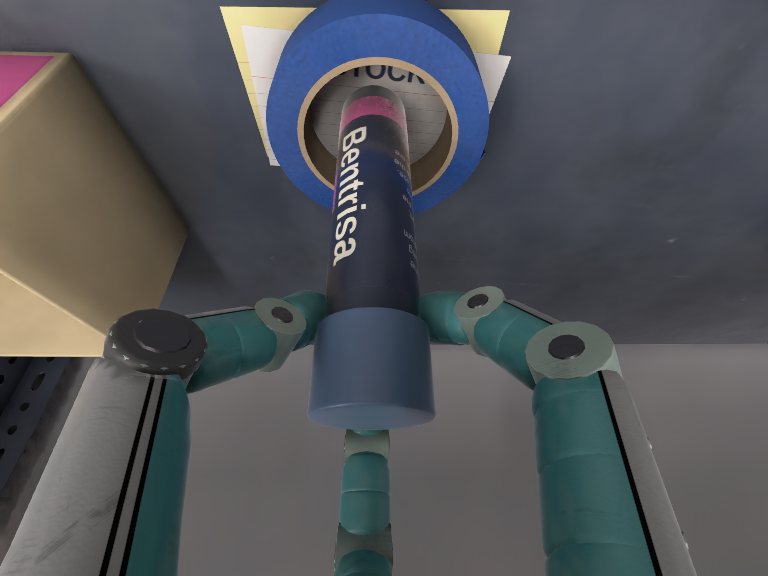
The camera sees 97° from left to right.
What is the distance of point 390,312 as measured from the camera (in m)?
0.10

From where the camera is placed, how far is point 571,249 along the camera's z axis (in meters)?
0.29

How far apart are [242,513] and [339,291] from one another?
0.40 m

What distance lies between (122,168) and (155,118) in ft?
0.11

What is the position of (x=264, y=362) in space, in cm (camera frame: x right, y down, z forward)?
(-3.3, 2.0, 9.3)

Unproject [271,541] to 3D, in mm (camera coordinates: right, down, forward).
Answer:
(-124, 279, 376)

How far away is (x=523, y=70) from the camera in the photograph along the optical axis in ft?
0.56

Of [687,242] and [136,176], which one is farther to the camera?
[687,242]

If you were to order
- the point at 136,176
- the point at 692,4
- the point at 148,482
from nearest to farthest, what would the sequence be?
the point at 148,482 < the point at 692,4 < the point at 136,176

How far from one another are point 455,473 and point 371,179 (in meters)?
0.40

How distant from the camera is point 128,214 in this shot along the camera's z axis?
201 mm

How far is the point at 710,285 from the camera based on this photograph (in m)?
0.34

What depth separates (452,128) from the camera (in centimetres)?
17.1

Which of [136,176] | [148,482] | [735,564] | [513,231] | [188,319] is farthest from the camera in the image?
[735,564]

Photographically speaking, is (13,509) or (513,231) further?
(13,509)

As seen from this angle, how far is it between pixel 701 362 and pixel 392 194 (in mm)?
593

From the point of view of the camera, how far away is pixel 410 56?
0.470 ft

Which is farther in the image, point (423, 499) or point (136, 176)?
point (423, 499)

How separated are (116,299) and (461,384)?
399mm

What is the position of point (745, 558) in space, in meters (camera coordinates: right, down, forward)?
(0.393, 0.294, 0.372)

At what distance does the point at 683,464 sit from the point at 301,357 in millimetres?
505

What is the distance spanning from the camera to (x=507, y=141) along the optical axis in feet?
0.68

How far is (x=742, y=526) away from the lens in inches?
15.24
